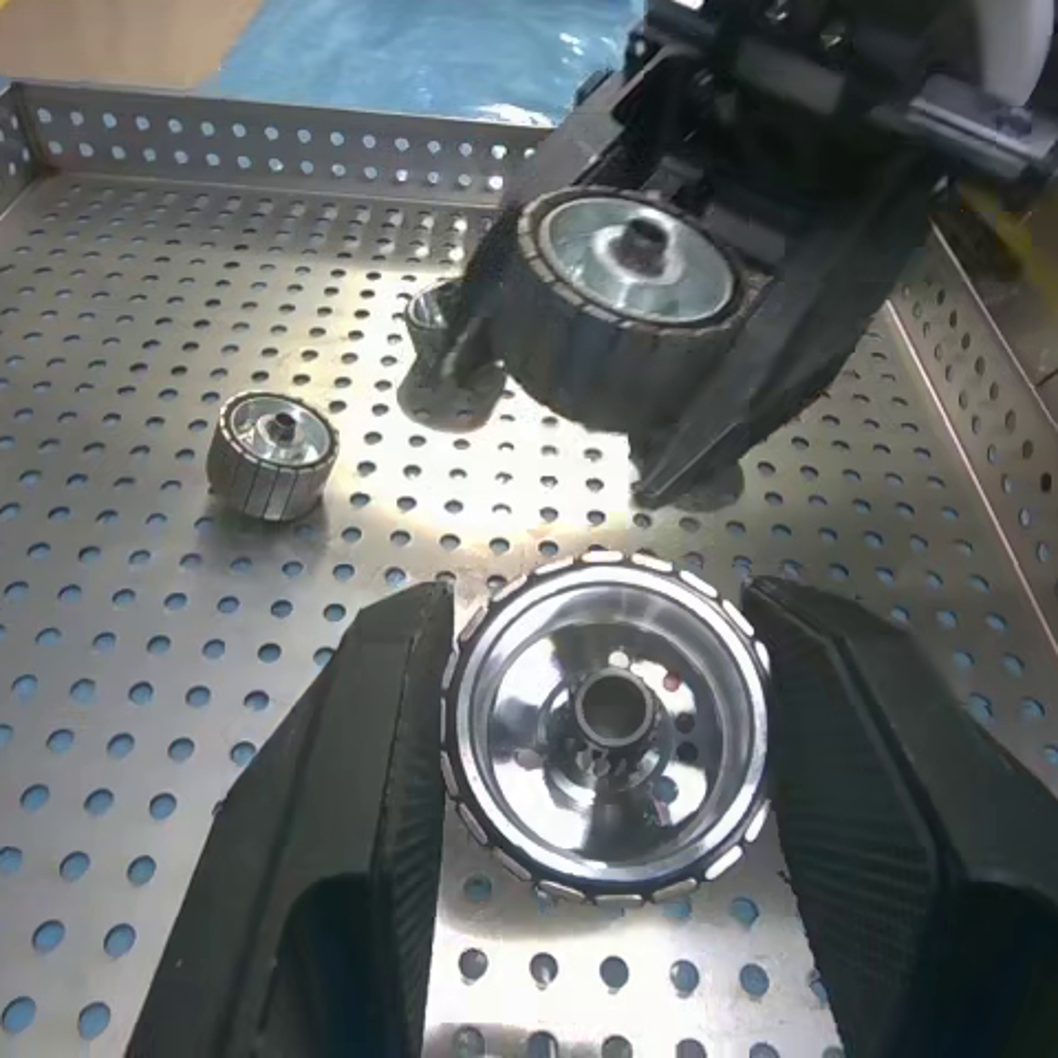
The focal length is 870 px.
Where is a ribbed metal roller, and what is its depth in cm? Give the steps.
Pixel: (274, 446)
Edge pixels: (214, 438), (327, 476)
Span in the image = sqrt((327 - 214)^2 + (476 - 438)^2) = 119 px
Physical span ≈ 3.3 cm
Depth = focal length * physical span / span in the image = 870 * 3.3 / 119 = 24.1 cm
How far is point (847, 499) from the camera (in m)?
0.285
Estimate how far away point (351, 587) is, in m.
0.246
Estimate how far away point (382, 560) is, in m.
0.254
